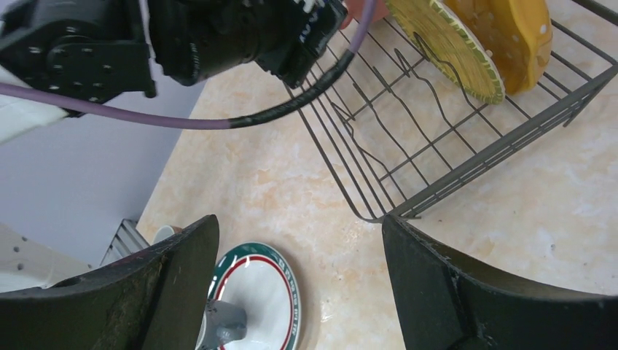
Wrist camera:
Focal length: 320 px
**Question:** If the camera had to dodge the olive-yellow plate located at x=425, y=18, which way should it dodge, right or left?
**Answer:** Left.

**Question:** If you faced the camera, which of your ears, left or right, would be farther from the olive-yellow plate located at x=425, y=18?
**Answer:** Right.

